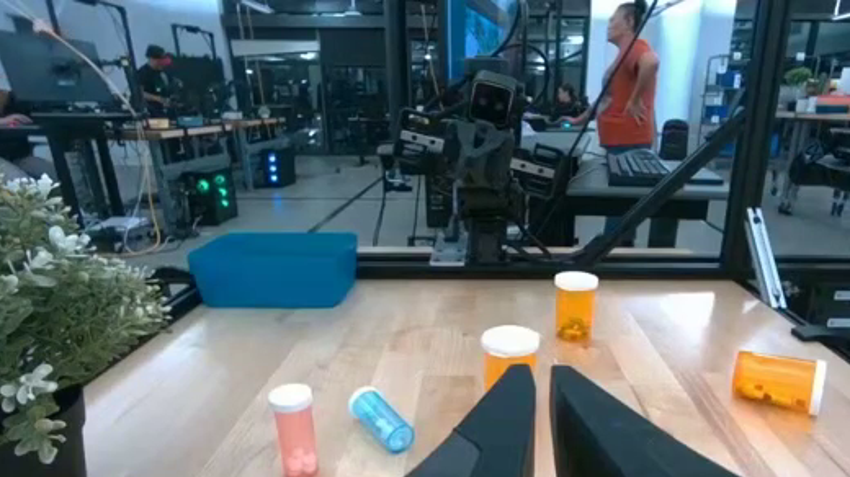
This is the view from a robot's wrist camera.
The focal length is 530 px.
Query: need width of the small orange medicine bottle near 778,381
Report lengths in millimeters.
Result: 39 mm
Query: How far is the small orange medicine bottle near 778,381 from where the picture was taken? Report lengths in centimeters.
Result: 43.9 cm
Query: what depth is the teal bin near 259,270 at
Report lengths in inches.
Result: 24.6 in
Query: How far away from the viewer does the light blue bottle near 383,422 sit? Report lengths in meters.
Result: 0.389 m
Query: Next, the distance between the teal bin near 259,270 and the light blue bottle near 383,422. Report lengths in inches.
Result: 13.1 in
